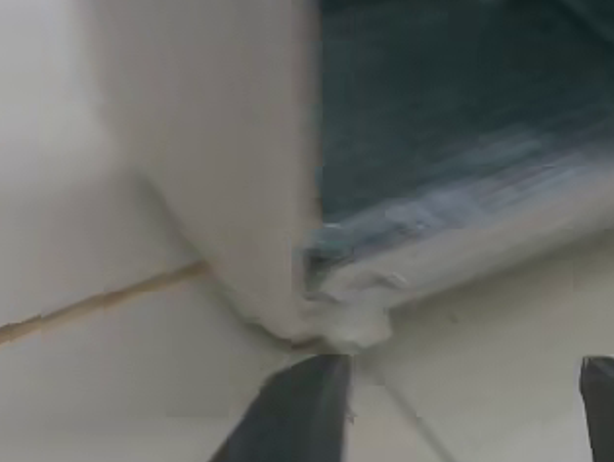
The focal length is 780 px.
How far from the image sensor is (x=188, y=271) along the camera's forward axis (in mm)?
341

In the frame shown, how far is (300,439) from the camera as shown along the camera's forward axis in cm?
7.4

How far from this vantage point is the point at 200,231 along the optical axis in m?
0.300

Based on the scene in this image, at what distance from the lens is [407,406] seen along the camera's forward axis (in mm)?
273

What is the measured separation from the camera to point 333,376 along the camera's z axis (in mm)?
88

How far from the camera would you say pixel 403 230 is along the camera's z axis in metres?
0.277

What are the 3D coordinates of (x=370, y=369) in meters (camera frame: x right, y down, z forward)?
(0.024, 0.052, 0.288)

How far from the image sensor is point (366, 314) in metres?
0.272

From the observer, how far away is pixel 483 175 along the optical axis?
0.304 m

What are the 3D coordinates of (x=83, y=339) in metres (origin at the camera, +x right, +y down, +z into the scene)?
(-0.087, 0.043, 0.315)

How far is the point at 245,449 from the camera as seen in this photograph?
7.3 centimetres
